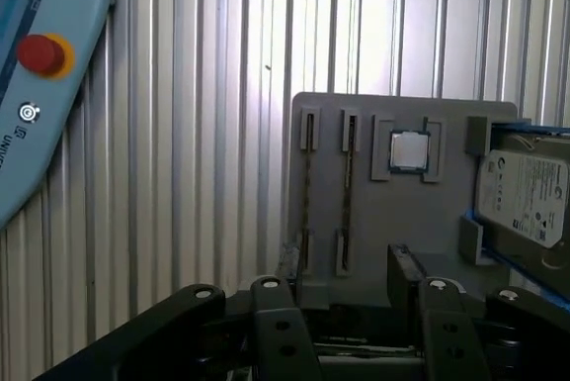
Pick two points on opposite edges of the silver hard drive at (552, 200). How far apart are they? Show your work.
Real size ~ 9.9 cm
Opposite edges: (545, 286), (558, 135)
Size in the image = sqrt((558 - 545)**2 + (286 - 135)**2) = 152 px
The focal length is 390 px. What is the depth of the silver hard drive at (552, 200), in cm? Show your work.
Distance = focal length * real size / size in the image = 390 * 9.9 / 152 = 25.4 cm
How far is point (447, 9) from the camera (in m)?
0.354
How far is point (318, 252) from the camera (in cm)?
35.9
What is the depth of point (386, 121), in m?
0.344
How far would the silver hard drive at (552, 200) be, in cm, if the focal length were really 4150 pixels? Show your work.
Distance = focal length * real size / size in the image = 4150 * 9.9 / 152 = 270.3 cm
